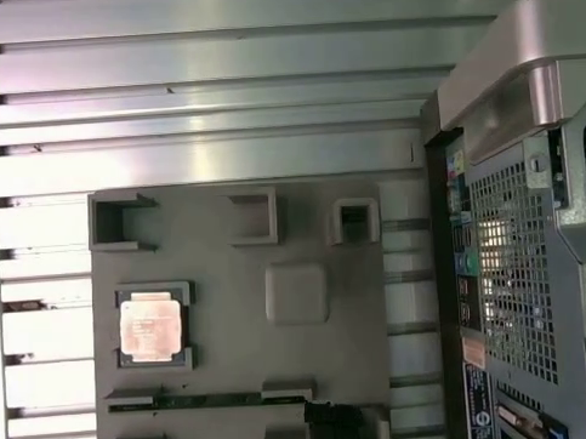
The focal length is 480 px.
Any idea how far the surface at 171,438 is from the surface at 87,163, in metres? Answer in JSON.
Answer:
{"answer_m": 0.217}
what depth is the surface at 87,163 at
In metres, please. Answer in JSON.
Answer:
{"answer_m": 0.371}
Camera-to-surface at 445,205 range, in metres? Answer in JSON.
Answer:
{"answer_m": 0.351}
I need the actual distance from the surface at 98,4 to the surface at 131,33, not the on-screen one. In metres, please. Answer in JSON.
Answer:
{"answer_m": 0.035}
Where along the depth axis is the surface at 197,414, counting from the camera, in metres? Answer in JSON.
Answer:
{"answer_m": 0.350}
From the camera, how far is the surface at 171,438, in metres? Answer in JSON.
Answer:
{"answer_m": 0.349}
